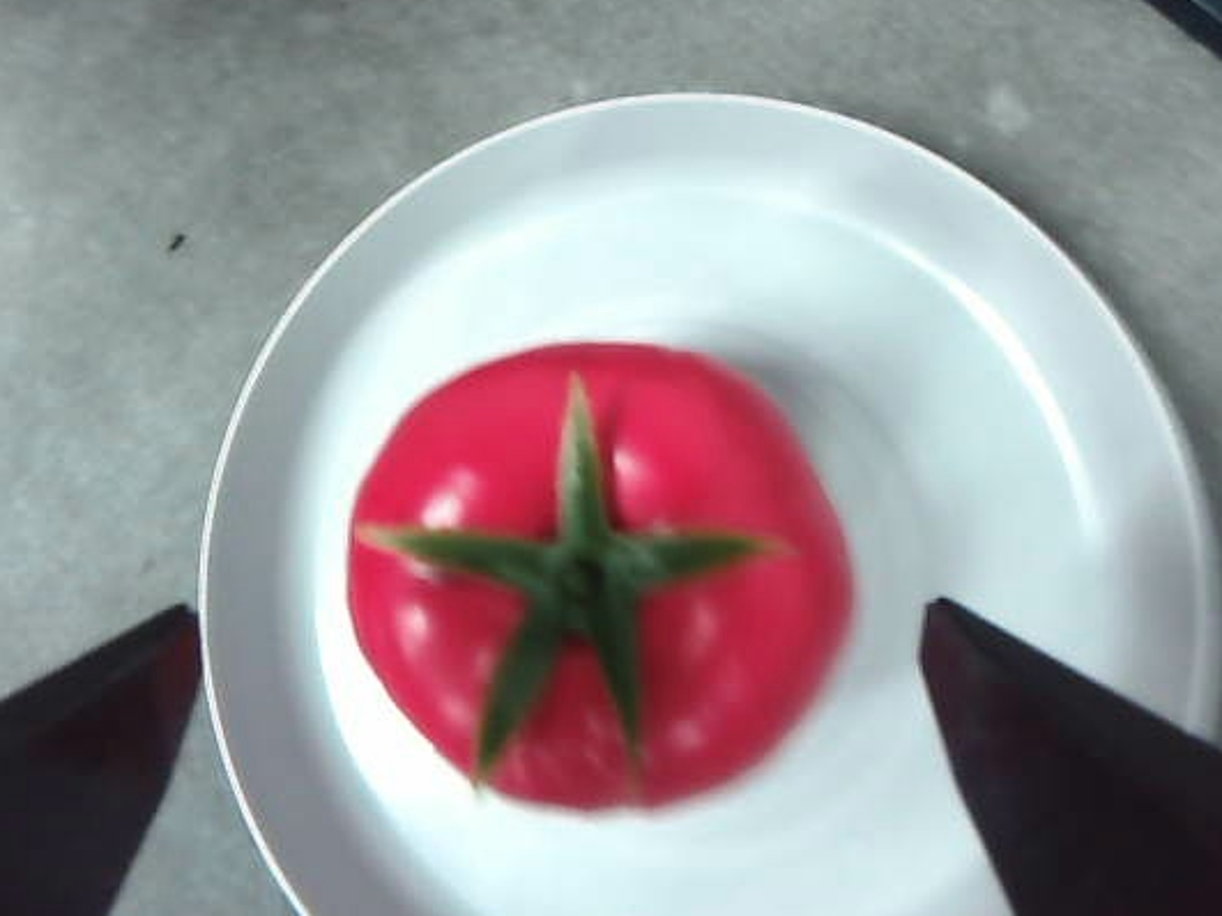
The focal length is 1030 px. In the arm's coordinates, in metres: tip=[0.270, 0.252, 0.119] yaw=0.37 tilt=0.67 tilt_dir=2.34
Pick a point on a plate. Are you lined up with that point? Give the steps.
Plate: pixel (990, 433)
Going straight down, the gripper lands at: (611, 636)
Error right in the image: about 0.058 m
Error up in the image: about 0.038 m
Image right, in the arm's axes = (cos(yaw), sin(yaw)) = (cos(0.37), sin(0.37)) = (0.932, 0.362)
Image up, in the arm's axes = (-sin(yaw), cos(yaw)) = (-0.362, 0.932)
Move = error right * image right + error up * image up = 0.058 * (0.932, 0.362) + 0.038 * (-0.362, 0.932) = (0.040, 0.056) m
Target = tip + move = (0.270, 0.252) + (0.040, 0.056) = (0.310, 0.308) m
Length of the move = sqrt(0.040^2 + 0.056^2) = 0.069 m
Lined up (within 0.02 m)? 0.069 >= 0.02, so no
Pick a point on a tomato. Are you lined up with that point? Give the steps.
Tomato: pixel (601, 567)
Going straight down, the gripper lands at: (611, 636)
Error right in the image: about -0.002 m
Error up in the image: about 0.009 m
Image right, in the arm's axes = (cos(yaw), sin(yaw)) = (cos(0.37), sin(0.37)) = (0.932, 0.362)
Image up, in the arm's axes = (-sin(yaw), cos(yaw)) = (-0.362, 0.932)
Move = error right * image right + error up * image up = -0.002 * (0.932, 0.362) + 0.009 * (-0.362, 0.932) = (-0.005, 0.008) m
Target = tip + move = (0.270, 0.252) + (-0.005, 0.008) = (0.265, 0.260) m
Length of the move = sqrt((-0.005)^2 + 0.008^2) = 0.009 m
Lined up (within 0.02 m)? 0.009 < 0.02, so yes
